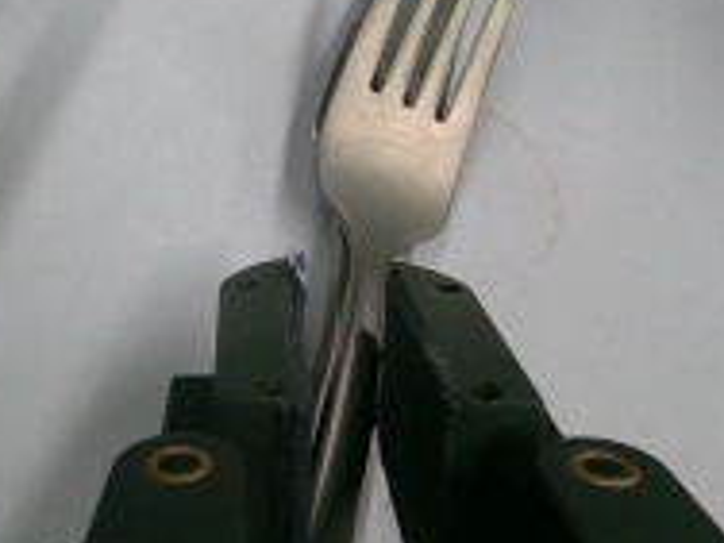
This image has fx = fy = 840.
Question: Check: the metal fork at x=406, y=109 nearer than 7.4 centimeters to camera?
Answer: Nope

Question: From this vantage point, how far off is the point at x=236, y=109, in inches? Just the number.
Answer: 5.4

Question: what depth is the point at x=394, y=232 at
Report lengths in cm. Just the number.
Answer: 11.6

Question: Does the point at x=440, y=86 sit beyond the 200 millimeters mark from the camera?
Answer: Nope

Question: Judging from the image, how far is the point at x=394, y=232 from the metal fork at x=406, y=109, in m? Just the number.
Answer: 0.026

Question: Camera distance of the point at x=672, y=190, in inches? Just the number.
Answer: 6.3

